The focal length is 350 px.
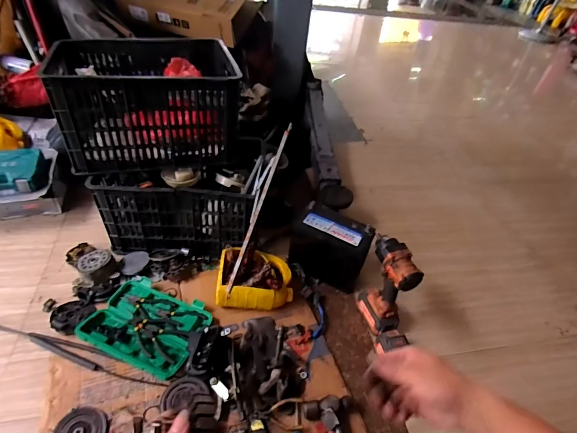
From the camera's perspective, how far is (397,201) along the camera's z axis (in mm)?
1521

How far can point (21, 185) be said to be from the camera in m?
1.165

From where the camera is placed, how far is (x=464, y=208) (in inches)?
59.35

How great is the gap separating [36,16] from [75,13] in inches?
7.48

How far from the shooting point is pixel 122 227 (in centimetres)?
111.7

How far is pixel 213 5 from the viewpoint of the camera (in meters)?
1.616

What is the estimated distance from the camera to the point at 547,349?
1099 millimetres

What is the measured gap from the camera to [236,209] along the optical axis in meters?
1.076

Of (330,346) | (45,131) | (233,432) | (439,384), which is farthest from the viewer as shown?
(45,131)

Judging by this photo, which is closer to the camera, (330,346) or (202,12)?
(330,346)

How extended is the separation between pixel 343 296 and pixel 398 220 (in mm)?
479

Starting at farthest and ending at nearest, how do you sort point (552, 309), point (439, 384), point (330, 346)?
point (552, 309) → point (330, 346) → point (439, 384)

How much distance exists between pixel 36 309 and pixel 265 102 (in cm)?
113.6

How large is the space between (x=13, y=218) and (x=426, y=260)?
5.184ft

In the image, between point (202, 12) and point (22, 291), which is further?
point (202, 12)

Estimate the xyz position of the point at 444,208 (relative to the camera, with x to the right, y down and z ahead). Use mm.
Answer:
(680, -36, 1520)

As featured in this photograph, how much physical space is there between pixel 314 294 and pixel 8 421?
2.676ft

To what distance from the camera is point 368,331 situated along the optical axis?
1068 mm

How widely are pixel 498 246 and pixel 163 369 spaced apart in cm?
131.3

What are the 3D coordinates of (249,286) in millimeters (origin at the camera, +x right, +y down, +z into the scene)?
(-112, 200, 996)

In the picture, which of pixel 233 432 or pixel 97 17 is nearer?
pixel 233 432

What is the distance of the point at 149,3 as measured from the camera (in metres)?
1.617

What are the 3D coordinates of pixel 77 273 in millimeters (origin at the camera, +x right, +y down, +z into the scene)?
(-654, 177, 1085)
